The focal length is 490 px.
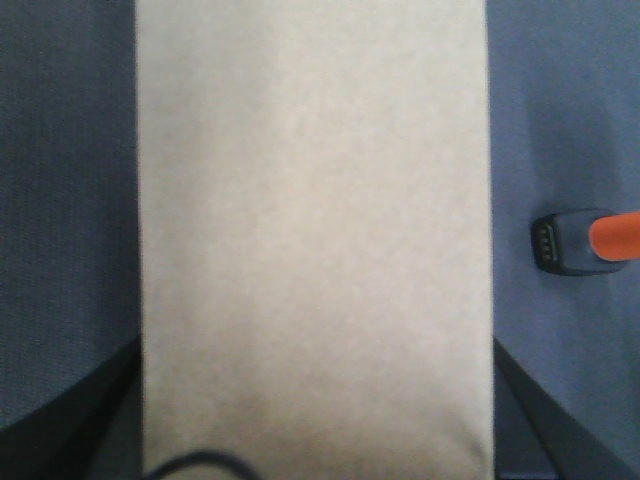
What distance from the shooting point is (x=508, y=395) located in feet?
0.273

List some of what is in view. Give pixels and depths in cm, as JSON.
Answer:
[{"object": "package", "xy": [312, 230], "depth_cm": 7.6}]

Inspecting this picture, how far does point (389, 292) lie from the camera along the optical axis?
76 mm

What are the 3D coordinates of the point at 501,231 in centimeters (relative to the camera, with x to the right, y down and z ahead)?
(14.2, 0.9, 37.1)

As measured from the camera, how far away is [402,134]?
0.078 meters

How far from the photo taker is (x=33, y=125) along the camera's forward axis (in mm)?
238

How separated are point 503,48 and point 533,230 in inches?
5.74

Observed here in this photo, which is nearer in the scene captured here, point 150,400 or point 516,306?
point 150,400

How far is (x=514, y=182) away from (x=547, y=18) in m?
0.160

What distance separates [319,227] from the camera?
3.01 inches

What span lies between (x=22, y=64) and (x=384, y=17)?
0.225 metres

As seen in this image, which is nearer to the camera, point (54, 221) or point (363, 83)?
point (363, 83)

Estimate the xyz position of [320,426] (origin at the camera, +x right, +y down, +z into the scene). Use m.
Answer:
(0.001, 0.031, 0.073)

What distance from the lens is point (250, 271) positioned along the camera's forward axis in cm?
7.6

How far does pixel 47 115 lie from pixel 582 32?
1.436 feet

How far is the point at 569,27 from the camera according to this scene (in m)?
0.439

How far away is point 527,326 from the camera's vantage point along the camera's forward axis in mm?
368

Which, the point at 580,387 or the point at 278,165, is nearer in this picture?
the point at 278,165
